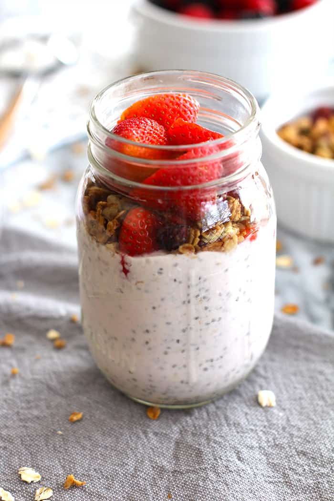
For my lab report, what is the width of the white yogurt layer at <178, 317>? Give it in mm. 79 mm
200 mm: is the glass mason jar at <177, 248> wider than that? Yes or no? No
how wide the sliced strawberry at <181, 179> is? Give it in mm. 23 mm
The glass mason jar at <177, 248> — depth? Give it in mm. 384 mm
Length of the sliced strawberry at <181, 179> (longest side)? Give it in mm. 33 mm
What's the physical length of the glass mason jar at <177, 248>? Give it in mm. 137 mm
